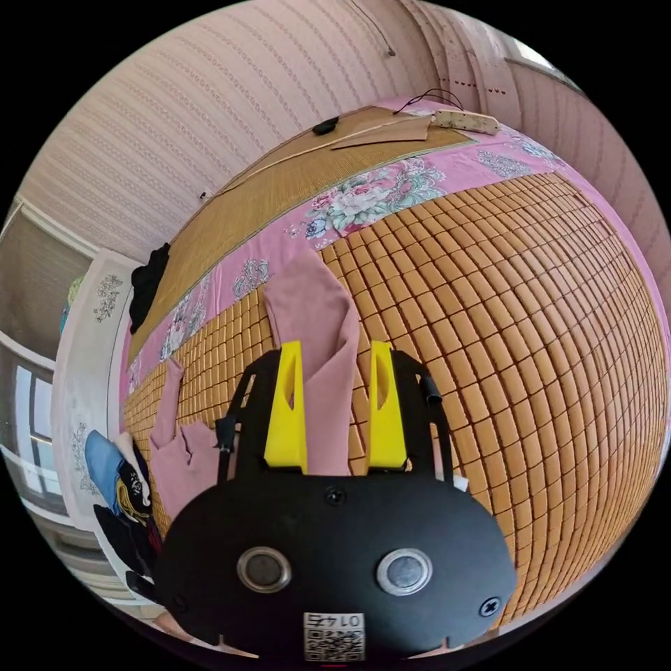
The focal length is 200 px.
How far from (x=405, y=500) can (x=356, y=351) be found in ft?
0.714

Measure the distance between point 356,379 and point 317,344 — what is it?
0.083 m

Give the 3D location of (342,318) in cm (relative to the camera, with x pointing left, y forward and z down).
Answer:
(-0.8, 28.6, -3.6)

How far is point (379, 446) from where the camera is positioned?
63 millimetres

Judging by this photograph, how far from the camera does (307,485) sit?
0.046 m

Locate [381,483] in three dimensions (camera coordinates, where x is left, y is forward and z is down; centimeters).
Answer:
(-1.3, 4.7, 3.9)

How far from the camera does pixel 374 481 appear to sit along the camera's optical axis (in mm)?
48

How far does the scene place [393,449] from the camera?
0.061m

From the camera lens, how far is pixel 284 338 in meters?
0.325

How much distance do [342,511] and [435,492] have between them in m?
0.027

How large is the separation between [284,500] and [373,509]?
0.024 m

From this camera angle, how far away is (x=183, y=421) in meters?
0.438

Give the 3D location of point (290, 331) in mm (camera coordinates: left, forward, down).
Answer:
(79, 324, -19)

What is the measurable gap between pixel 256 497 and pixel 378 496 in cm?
3.4

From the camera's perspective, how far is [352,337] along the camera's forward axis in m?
0.261

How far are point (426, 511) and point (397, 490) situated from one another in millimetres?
10

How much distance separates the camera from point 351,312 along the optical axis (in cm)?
27.6

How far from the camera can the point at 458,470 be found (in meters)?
0.169
